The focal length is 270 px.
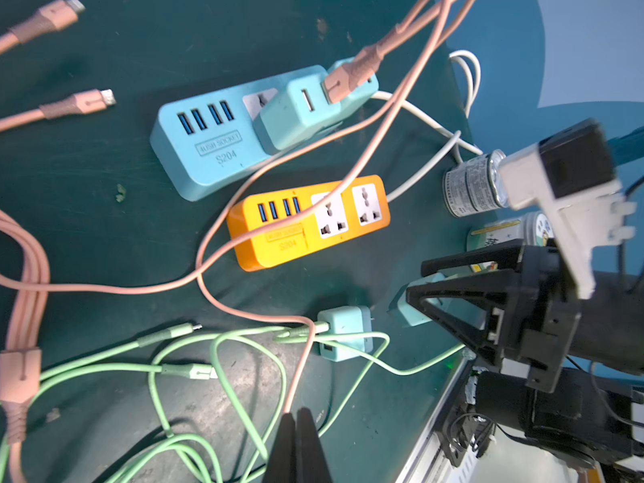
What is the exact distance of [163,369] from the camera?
156 mm

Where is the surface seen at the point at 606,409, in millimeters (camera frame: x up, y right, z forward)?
(-159, 286, 291)

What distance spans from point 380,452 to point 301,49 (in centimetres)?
38.5

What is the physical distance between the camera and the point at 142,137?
0.555 ft

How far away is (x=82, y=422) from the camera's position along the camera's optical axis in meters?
0.130

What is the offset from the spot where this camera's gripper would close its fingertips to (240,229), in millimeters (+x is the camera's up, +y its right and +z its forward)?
(64, -50, 100)

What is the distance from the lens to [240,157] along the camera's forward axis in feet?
0.597

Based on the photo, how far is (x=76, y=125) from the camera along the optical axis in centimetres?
14.8

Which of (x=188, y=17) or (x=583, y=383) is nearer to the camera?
(x=188, y=17)

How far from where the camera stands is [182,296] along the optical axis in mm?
172

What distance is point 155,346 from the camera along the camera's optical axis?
15.8 cm

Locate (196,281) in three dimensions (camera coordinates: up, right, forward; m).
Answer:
(-0.027, -0.088, 0.179)

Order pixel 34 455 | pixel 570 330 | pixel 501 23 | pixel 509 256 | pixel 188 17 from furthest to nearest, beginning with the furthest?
1. pixel 501 23
2. pixel 509 256
3. pixel 188 17
4. pixel 570 330
5. pixel 34 455

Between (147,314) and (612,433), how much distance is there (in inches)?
17.37

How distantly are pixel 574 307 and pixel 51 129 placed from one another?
31.5 cm

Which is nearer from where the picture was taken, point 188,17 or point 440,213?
point 188,17

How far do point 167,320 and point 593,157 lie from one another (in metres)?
0.259

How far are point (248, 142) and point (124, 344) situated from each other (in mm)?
144

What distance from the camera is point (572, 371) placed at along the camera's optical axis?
330 mm

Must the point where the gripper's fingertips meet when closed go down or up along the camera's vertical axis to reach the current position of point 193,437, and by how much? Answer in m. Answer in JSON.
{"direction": "down", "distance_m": 0.063}

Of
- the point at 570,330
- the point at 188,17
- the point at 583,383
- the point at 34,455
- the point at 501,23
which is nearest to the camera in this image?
the point at 34,455

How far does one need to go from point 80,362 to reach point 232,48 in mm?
232

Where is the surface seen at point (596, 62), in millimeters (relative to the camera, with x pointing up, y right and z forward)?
(222, 362, 416)

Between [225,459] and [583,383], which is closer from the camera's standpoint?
[225,459]

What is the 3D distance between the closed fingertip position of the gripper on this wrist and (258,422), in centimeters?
13.3

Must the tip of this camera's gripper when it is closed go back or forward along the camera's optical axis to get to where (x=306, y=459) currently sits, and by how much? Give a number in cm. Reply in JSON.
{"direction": "back", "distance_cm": 2.5}

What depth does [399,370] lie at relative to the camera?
310mm
